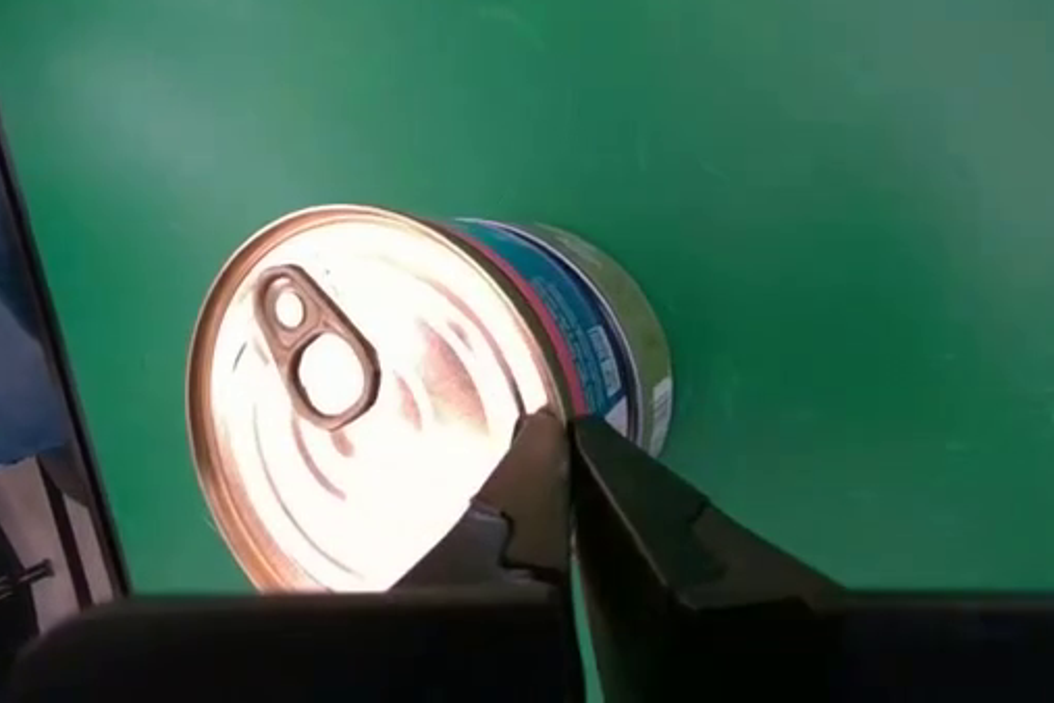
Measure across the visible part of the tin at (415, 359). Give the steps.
Real span: about 8.0 cm
Endpoints: (199, 475), (579, 273)
Span in the image = sqrt((579 - 199)^2 + (475 - 273)^2) = 430 px
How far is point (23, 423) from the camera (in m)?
0.509
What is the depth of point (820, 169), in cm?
14.4
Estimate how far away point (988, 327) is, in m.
0.134
